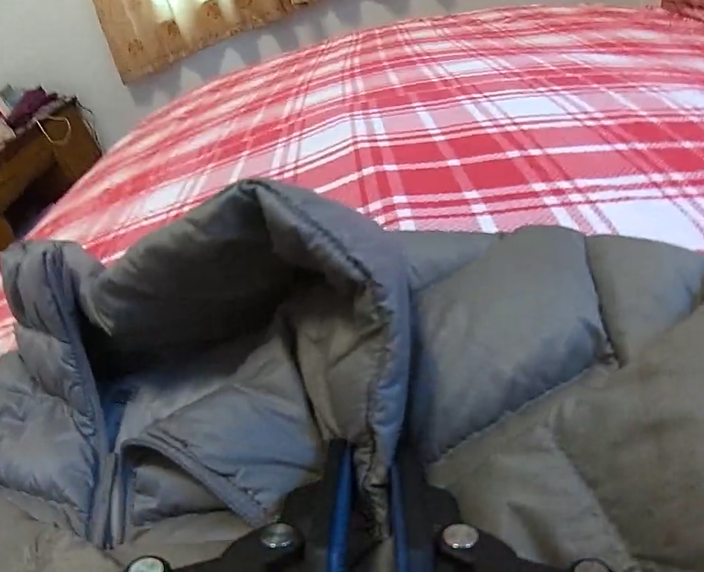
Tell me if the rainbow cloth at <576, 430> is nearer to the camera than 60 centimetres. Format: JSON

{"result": null}

Find the bed. Give the pixel, then the depth in cm. Format: JSON

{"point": [592, 136], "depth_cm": 23.3}

Where in the image can you see a grey-blue quilted puffer jacket? Format: JSON

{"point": [522, 359]}

